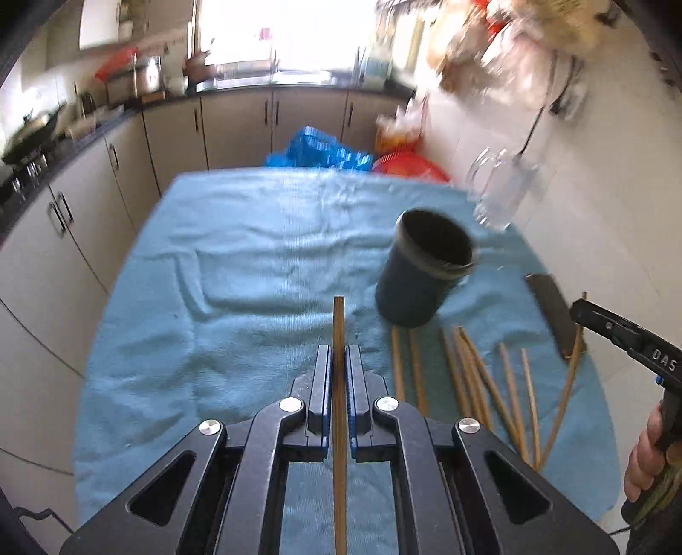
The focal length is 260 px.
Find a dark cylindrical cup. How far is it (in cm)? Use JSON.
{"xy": [427, 273], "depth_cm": 21.2}
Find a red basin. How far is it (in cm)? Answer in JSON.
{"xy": [409, 164], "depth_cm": 84.9}
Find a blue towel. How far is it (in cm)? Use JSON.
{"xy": [214, 278], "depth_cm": 27.9}
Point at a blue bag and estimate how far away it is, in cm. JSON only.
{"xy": [320, 150], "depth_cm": 73.1}
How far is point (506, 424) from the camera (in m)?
0.207
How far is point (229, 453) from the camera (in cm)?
6.3
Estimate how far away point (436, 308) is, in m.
0.256
